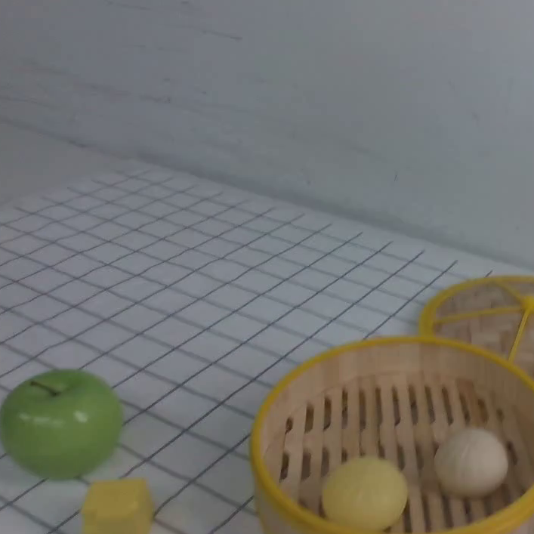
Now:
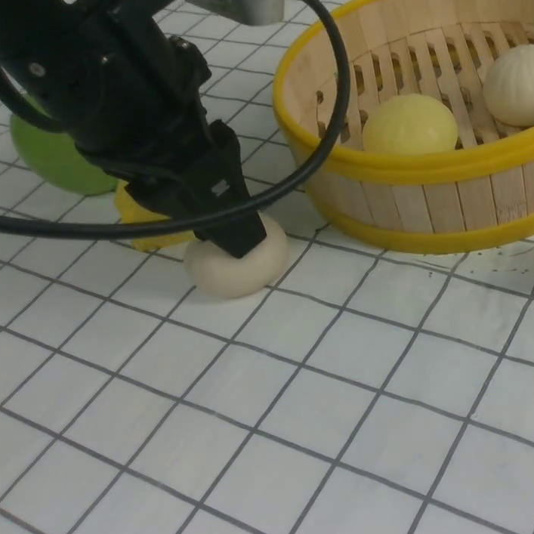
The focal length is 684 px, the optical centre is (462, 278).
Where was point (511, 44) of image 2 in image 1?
[463, 405]
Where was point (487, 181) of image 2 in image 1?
out of view
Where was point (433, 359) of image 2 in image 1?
out of view
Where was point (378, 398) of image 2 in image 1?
out of view
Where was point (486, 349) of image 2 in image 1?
out of view
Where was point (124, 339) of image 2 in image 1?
out of view
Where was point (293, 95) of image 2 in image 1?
[268, 429]
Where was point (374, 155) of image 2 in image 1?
[332, 527]
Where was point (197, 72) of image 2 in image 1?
moved
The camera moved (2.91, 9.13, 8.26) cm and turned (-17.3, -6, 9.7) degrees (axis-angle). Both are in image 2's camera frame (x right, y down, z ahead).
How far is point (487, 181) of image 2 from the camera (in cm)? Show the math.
Match in image 1: out of view, so can't triangulate
Depth by eye ≈ 35.8 cm
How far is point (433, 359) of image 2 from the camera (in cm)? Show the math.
Match in image 1: out of view, so can't triangulate
Depth by eye ≈ 34.3 cm
